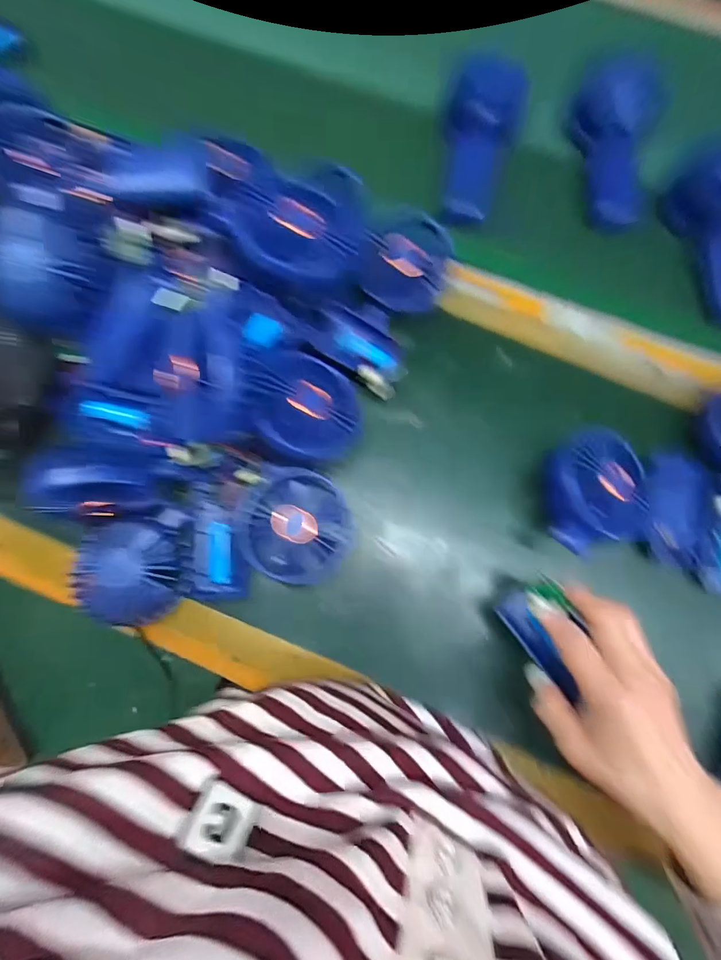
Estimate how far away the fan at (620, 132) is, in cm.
46.1
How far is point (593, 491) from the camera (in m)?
0.327
